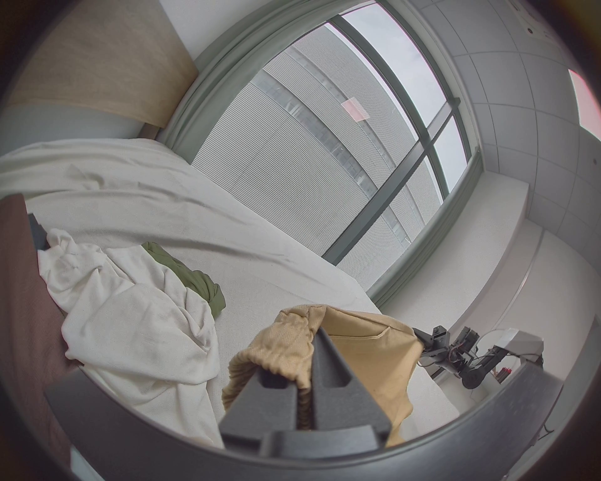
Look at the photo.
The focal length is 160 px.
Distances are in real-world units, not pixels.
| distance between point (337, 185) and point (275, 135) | 610 mm |
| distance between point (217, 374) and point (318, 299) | 463 mm |
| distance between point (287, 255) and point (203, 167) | 790 mm |
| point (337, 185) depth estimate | 1258 mm |
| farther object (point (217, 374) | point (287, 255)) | point (287, 255) |
